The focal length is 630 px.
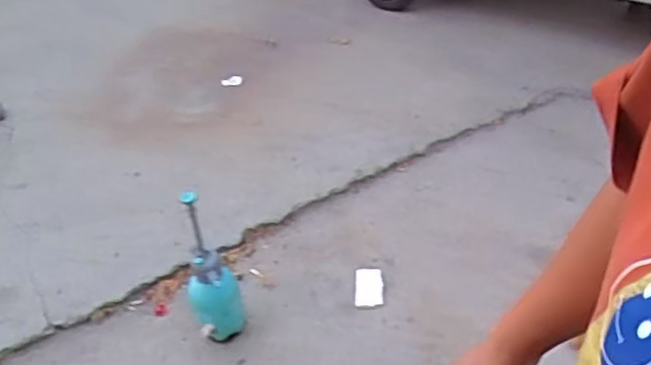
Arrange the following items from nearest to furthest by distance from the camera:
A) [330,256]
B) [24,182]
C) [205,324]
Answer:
[205,324], [330,256], [24,182]

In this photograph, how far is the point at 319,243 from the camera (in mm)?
2056

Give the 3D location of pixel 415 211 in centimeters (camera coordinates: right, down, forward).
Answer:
(30.7, 9.8, 213.5)

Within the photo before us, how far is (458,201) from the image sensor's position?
2.16 metres

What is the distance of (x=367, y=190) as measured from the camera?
87.17 inches

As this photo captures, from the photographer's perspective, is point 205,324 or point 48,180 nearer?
point 205,324

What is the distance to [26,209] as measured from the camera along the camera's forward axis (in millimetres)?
2164

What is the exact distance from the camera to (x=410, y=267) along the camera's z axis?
1965 mm

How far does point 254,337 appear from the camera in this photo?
1771 mm

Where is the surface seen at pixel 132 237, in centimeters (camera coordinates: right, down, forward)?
(-63.3, 18.2, 205.3)

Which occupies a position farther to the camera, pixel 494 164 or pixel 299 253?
pixel 494 164

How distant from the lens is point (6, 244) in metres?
2.03

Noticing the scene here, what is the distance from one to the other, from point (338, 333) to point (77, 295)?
2.583 feet

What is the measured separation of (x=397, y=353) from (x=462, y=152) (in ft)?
3.04

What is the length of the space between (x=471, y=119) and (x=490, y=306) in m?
0.91

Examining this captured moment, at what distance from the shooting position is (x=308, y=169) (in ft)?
7.67

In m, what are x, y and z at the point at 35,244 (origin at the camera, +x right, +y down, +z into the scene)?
(-0.940, 0.202, 2.026)

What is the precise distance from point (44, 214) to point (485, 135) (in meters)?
1.62

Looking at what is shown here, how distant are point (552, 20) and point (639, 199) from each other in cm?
254.6

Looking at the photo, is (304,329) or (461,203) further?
(461,203)

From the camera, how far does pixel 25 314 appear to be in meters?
1.79

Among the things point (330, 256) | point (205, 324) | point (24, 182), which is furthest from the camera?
point (24, 182)

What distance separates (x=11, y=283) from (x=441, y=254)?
4.330ft
